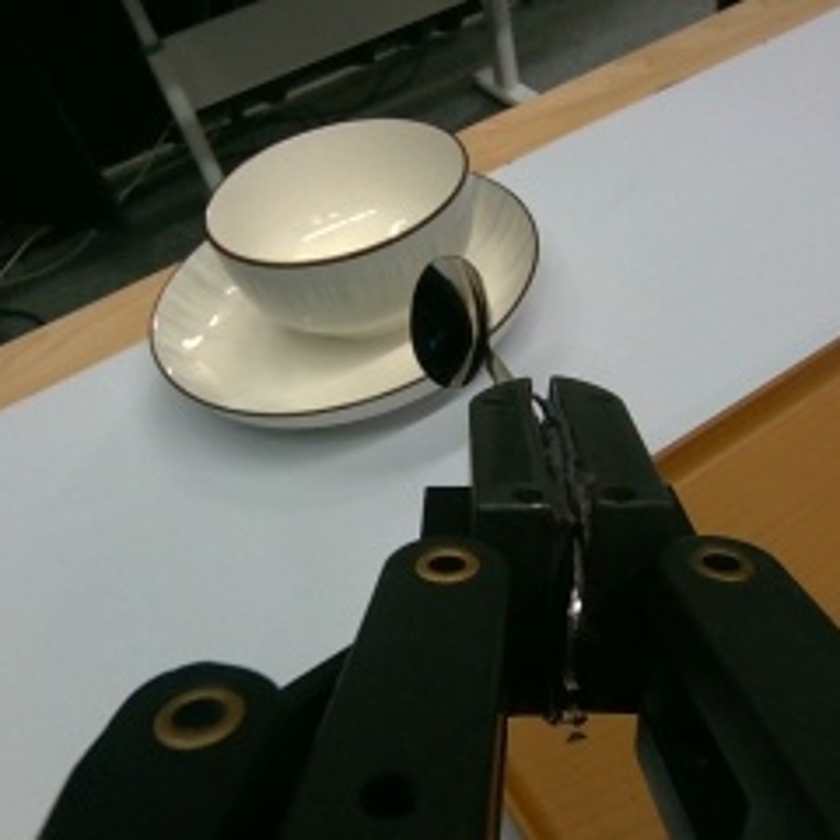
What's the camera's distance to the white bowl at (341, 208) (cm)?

36.6 cm

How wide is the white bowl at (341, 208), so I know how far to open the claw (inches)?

4.3 in

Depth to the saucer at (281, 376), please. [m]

0.340 m

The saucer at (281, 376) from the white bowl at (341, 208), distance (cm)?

8.9 cm

